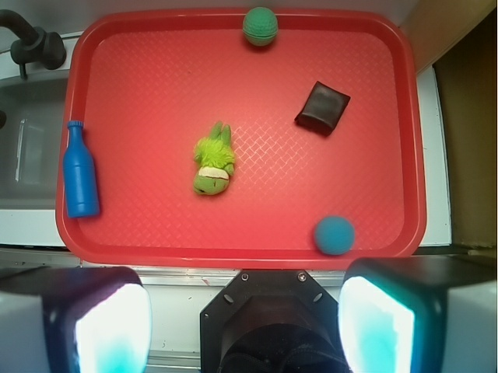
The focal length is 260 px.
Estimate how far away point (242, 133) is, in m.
0.29
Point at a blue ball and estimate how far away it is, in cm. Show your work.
Position in the image: (334, 235)
Edges: (314, 235), (354, 235)
Apparent size = 354 - 314 = 40 px
Real size ≈ 3.8 cm
Depth = focal length × real size / apparent size = 260 × 3.8 / 40 = 24.7 cm
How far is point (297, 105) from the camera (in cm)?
29.3
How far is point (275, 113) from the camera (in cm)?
29.2
